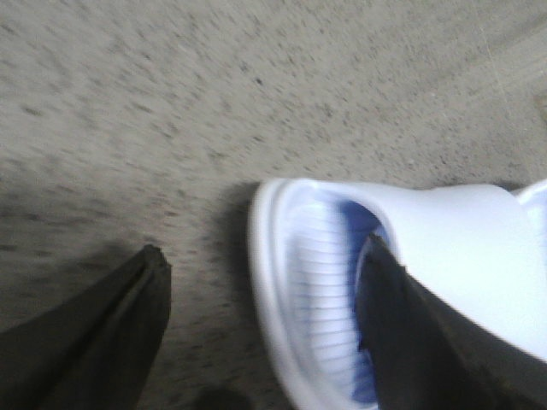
From the lens, the surface at [311, 244] is about 15.5 cm away.
The surface at [100, 122] sits 14.6 cm from the camera.
Between the surface at [432, 286] and the surface at [410, 143], the one closer to the camera is the surface at [432, 286].
The estimated depth of the surface at [342, 290] from the camera is 15.7 cm.
The range from the camera to the surface at [180, 162] is 15.9 cm.
The depth of the surface at [304, 177] is 19.5 cm.
